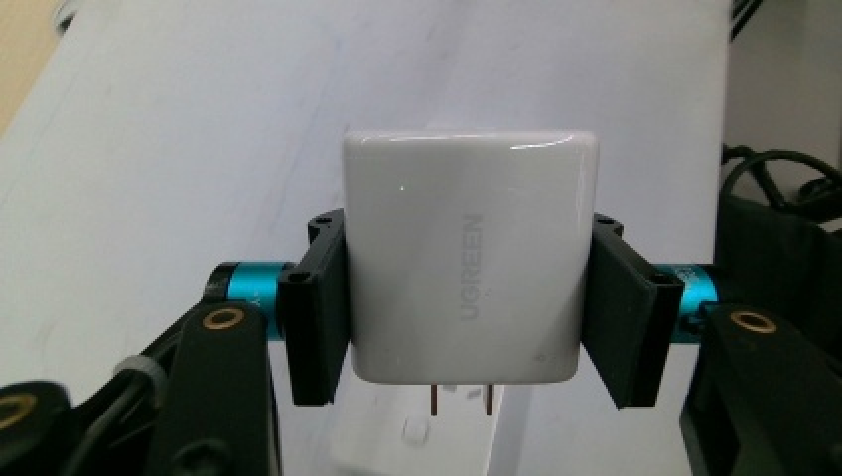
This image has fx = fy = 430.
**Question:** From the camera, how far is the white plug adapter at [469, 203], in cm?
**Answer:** Roughly 8.2 cm

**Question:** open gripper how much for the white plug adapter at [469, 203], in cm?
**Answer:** Roughly 4.7 cm

